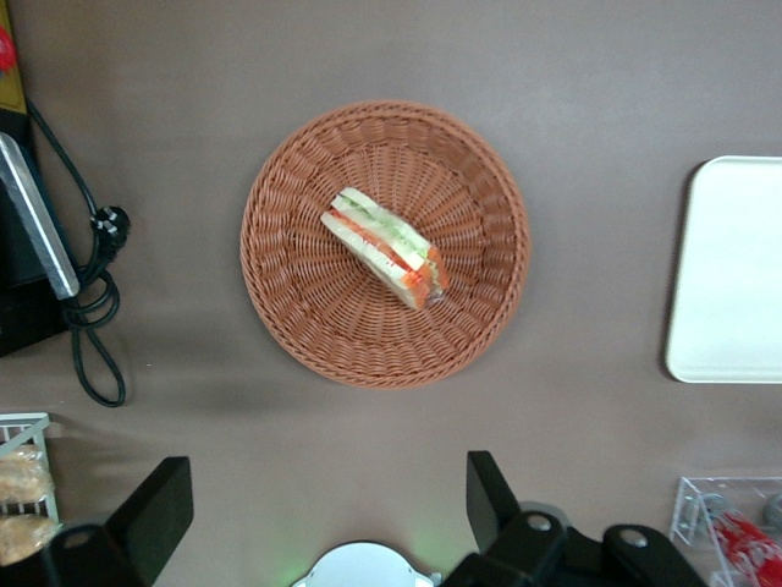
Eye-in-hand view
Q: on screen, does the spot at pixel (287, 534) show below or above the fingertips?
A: Below
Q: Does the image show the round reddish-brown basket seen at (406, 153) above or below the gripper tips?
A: Above
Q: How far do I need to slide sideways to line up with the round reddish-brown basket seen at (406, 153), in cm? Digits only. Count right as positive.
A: 2.7
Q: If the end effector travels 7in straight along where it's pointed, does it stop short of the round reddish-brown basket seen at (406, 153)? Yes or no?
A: Yes
